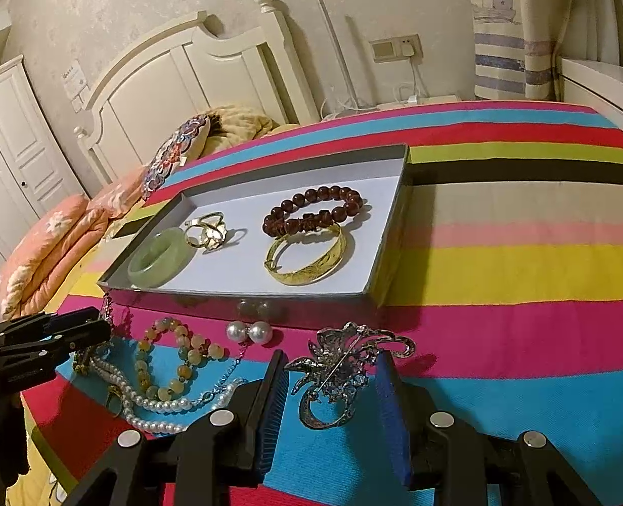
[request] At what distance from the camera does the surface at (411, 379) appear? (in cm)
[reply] 12.9cm
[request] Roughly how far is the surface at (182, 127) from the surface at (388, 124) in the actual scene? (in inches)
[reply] 35.9in
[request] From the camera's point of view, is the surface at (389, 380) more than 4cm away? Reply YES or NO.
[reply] YES
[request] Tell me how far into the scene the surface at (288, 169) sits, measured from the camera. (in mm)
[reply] 310mm
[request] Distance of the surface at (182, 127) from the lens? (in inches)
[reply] 40.6in
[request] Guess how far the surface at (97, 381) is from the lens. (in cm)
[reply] 20.6cm
